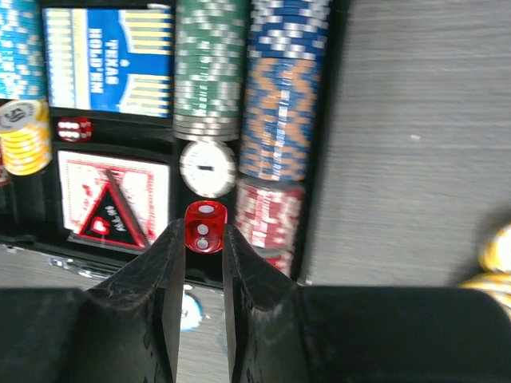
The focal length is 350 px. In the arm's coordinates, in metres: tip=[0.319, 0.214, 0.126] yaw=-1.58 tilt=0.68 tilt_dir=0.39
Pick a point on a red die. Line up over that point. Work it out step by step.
Red die: at (207, 211)
Going straight down, the gripper lands at: (239, 191)
Offset right in the picture: about 0.006 m (measured parallel to the ground, though from here the point appears left of the landing spot)
Offset up in the picture: about 0.013 m (measured parallel to the ground, though from here the point appears below the landing spot)
Picture right, in the arm's axes = (cos(yaw), sin(yaw)) = (cos(-1.58), sin(-1.58)) = (-0.009, -1.000)
Picture up, in the arm's axes = (-sin(yaw), cos(yaw)) = (1.000, -0.009)
Move = offset right * picture right + offset up * picture up = 0.006 * (-0.009, -1.000) + 0.013 * (1.000, -0.009) = (0.013, -0.006) m
New position = tip + move = (0.319, 0.214) + (0.013, -0.006) = (0.332, 0.208) m
Distance to move = sqrt(0.013^2 + (-0.006)^2) = 0.014 m
Lined up already (within 0.02 m)? 0.014 < 0.02, so yes
